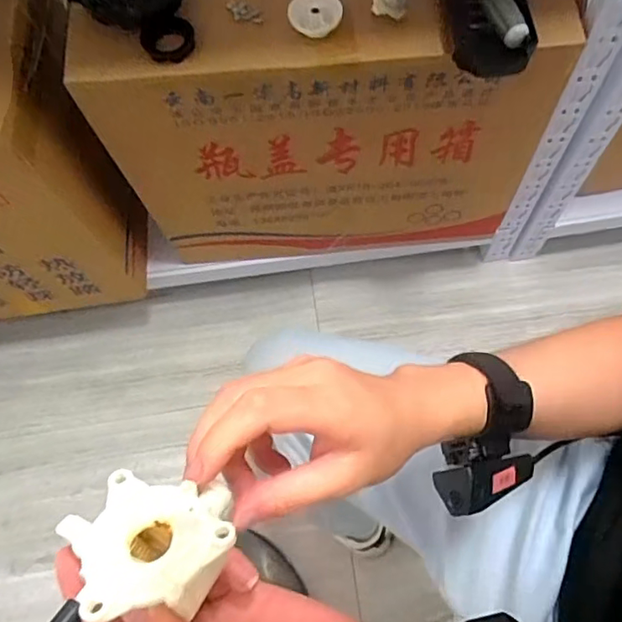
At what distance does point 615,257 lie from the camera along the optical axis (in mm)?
1107

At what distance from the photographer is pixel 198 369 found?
1.142m

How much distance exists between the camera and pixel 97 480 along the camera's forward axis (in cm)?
107.3

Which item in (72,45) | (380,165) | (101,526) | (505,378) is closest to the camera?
(101,526)

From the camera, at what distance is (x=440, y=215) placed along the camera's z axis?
92.0 cm

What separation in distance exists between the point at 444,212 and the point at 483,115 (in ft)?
0.755

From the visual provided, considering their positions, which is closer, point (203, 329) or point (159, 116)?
point (159, 116)

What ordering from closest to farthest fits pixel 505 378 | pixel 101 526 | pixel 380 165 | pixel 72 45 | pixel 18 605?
pixel 101 526 → pixel 505 378 → pixel 72 45 → pixel 380 165 → pixel 18 605

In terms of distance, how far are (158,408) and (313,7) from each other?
786 millimetres

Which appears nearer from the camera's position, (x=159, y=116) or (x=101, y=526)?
(x=101, y=526)

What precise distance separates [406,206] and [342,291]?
0.308 metres

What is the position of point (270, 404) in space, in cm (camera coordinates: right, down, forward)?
(-1.7, 4.0, 24.4)

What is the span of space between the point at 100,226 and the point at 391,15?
0.520 metres

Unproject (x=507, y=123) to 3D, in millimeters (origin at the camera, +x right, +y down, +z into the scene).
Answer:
(262, -249, 719)

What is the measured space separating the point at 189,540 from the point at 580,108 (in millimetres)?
720

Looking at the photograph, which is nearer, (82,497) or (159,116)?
(159,116)

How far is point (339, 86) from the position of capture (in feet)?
2.110

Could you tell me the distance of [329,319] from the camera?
1.153 m

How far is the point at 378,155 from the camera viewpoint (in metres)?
0.772

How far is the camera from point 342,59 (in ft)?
1.981

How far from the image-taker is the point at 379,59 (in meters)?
0.602

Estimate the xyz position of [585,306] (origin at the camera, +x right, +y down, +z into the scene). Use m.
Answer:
(0.562, -0.010, 1.094)

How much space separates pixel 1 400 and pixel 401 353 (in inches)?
31.48
